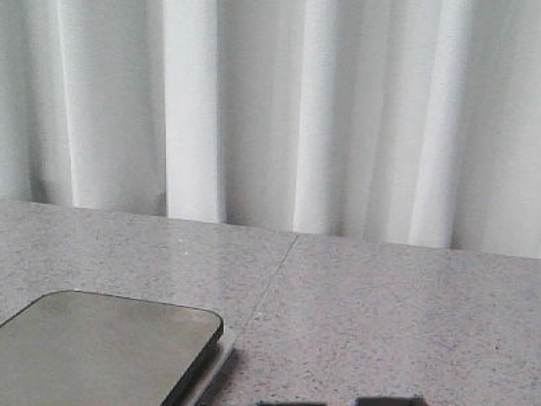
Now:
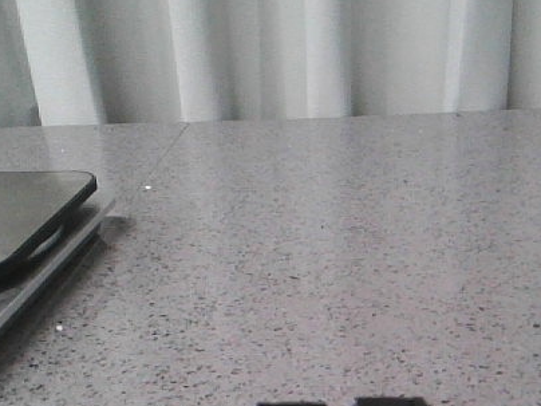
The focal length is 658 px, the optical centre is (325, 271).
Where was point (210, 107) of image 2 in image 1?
[321, 221]
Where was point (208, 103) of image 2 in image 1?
[319, 216]
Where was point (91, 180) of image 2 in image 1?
[220, 324]
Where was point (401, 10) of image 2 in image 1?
[512, 158]
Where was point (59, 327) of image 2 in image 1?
out of view
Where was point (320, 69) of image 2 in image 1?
[427, 201]
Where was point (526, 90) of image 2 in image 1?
out of view
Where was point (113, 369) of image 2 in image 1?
out of view
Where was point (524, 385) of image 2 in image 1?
out of view
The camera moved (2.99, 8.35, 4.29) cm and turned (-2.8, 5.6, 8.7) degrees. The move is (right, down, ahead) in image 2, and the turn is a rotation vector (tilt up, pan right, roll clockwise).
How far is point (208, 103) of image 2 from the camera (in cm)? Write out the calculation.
In image 1: (319, 216)
Lens distortion: small
Without the rotation = (319, 216) rotated by (2.8, -5.6, -8.7) degrees = (244, 190)
Parallax in y = 190 − 103 = 87 px
Pixels from centre = 190 − 271 = -81 px
Depth = (focal length × move down − pixels from centre × move ahead) / parallax = (658 × 8.35 − (-81) × 4.29) / 87 = (5494.3 − (-347.49)) / 87 = 5841.79 / 87 = 67.1 cm
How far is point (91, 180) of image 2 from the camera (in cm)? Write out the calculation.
In image 1: (220, 324)
Lens distortion: small
Without the rotation = (220, 324) rotated by (2.8, -5.6, -8.7) degrees = (161, 313)
Parallax in y = 313 − 180 = 133 px
Pixels from centre = 313 − 271 = 42 px
Depth = (focal length × move down − pixels from centre × move ahead) / parallax = (658 × 8.35 − 42 × 4.29) / 133 = (5494.3 − 180.18) / 133 = 5314.12 / 133 = 40.0 cm
